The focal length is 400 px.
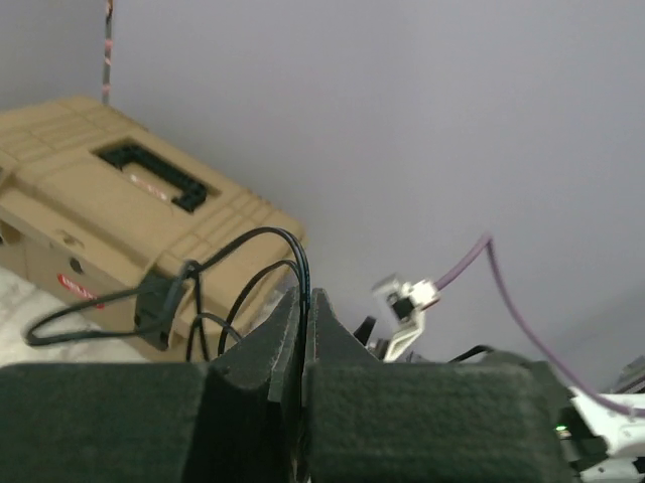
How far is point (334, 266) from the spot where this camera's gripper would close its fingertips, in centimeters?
59.9

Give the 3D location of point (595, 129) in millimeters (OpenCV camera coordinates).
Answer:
(356, -155, 517)

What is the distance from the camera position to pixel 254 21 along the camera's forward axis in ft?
1.903

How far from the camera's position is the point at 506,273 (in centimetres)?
64.8

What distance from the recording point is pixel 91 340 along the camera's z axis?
563 mm

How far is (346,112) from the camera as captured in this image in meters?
0.601

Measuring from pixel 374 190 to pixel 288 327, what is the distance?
564 mm

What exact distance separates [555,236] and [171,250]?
54.8cm

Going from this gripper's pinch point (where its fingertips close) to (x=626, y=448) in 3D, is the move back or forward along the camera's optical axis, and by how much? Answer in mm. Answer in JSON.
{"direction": "forward", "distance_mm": 204}

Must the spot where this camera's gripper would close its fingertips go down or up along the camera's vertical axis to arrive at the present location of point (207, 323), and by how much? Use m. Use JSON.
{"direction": "down", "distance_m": 0.068}

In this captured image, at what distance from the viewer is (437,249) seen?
2.178 ft

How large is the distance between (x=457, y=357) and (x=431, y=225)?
10.73 inches

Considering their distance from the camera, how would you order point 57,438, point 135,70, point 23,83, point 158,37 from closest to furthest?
point 57,438, point 23,83, point 158,37, point 135,70

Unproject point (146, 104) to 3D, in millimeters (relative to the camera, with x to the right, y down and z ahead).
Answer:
(-326, -259, 714)

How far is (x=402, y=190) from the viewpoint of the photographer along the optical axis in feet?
2.078

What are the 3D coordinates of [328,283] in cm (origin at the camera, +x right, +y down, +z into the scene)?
(0.4, 7.2, 77.3)

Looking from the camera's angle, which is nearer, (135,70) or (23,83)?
(23,83)

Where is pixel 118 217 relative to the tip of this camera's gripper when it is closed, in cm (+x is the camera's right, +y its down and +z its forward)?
(-23.9, -5.3, 31.5)

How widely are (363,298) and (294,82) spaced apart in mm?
406

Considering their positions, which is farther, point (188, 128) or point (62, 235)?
point (188, 128)

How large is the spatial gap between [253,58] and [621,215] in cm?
59.0

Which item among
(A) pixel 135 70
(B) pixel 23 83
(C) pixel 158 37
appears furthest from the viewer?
(A) pixel 135 70

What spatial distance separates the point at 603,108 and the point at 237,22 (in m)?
0.522

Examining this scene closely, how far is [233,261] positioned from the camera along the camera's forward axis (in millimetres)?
486

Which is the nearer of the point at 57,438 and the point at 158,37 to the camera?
the point at 57,438

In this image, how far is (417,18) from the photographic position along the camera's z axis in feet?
1.690

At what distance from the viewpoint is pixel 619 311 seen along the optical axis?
0.623 metres
